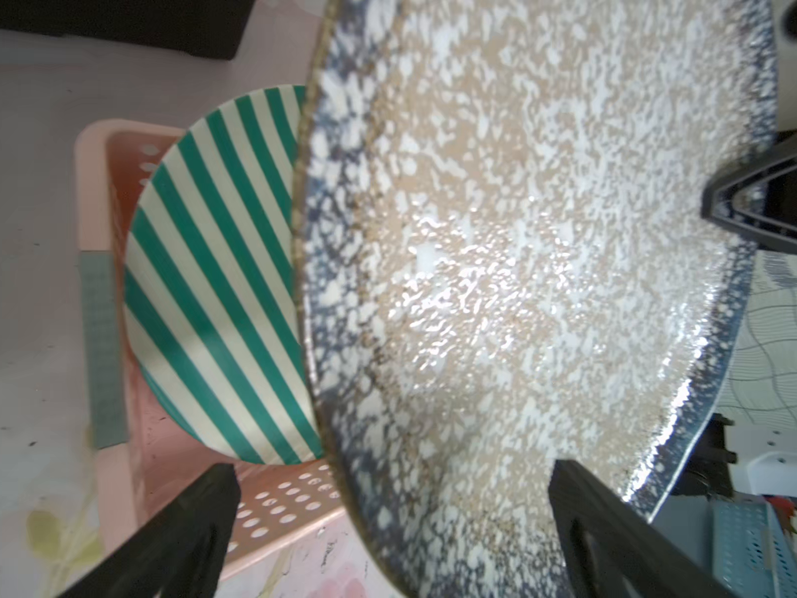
Does moving the speckled plate located at column 521, row 289 to where the green-and-white striped plate located at column 209, row 306 is mean moving it farther from the camera or closer to the camera?
A) farther
B) closer
A
Horizontally in the image, which side of the gripper is the green-and-white striped plate located at column 209, row 306 on?
A) right
B) left
B
What horizontal direction, left or right, takes the pink basket located at column 272, row 518 to the speckled plate located at column 521, row 289 in this picture?
A) right
B) left
A
Is 3 centimeters forward too far, in the sense that the gripper's fingertips would go past the pink basket located at column 272, row 518?
A) Yes
B) No
B
